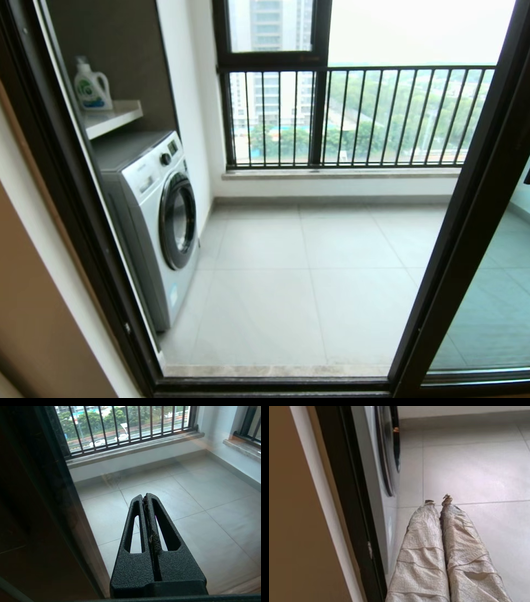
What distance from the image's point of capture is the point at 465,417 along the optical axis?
221.8 cm

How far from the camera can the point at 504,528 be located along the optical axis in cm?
147.7

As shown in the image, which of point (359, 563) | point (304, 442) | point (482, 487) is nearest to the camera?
point (304, 442)

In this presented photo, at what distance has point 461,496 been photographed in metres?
1.68

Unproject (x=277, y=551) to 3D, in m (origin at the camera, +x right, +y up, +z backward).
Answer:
(-0.216, -0.085, -0.602)

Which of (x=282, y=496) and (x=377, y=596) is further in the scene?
(x=377, y=596)

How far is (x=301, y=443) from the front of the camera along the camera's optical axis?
0.46 metres

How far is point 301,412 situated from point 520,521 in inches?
48.68

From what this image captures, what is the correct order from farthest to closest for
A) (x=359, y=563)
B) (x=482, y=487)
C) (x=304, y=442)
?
(x=482, y=487), (x=359, y=563), (x=304, y=442)

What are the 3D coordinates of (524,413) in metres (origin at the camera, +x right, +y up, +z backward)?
(0.802, 0.570, -2.179)

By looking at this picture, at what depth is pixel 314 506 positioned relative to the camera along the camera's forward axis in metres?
0.53

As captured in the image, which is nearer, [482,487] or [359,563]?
[359,563]

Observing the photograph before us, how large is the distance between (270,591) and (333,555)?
181 millimetres

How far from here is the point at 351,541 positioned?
70.4 centimetres

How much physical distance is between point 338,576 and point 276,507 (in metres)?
0.19

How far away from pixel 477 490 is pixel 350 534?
3.697ft

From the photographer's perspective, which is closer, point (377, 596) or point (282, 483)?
point (282, 483)

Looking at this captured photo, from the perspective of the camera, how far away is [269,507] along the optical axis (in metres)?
0.54

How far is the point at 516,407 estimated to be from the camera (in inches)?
85.51

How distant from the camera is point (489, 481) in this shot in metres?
1.73

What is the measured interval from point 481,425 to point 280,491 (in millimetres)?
1824

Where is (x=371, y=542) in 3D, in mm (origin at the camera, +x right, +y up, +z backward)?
(-58, -84, -735)

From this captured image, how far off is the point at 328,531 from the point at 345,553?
0.12m
